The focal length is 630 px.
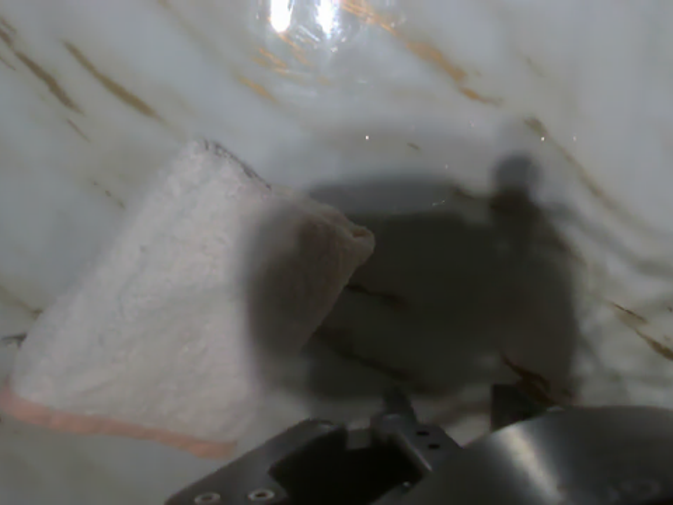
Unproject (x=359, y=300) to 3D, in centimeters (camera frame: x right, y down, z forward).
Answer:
(1.6, 3.3, 42.9)

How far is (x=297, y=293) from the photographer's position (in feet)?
1.231

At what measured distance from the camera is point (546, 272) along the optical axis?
1.402 feet

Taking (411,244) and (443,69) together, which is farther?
(411,244)

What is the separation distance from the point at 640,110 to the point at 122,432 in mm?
380

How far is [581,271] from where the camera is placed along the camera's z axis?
428 millimetres

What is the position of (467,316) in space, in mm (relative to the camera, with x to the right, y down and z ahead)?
(90, 44, 434)

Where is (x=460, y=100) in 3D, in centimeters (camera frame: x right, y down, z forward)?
(7.8, -9.5, 39.7)

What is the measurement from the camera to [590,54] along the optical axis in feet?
1.284

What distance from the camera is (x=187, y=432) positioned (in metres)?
0.410

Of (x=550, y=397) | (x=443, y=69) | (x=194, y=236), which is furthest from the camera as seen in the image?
(x=550, y=397)

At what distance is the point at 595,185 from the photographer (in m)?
0.412

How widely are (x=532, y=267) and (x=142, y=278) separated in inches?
9.87

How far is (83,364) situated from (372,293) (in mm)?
184

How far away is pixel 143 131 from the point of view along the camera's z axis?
1.304ft

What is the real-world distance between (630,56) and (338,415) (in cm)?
30.4

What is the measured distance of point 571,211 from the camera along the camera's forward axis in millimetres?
417

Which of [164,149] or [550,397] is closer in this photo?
[164,149]

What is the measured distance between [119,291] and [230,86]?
0.142m

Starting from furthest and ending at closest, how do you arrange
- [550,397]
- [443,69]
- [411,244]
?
[550,397] → [411,244] → [443,69]

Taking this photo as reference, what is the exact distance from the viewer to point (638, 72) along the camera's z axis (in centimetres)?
39.5

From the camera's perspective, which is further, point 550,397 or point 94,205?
point 550,397

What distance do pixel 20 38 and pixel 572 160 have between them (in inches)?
13.72
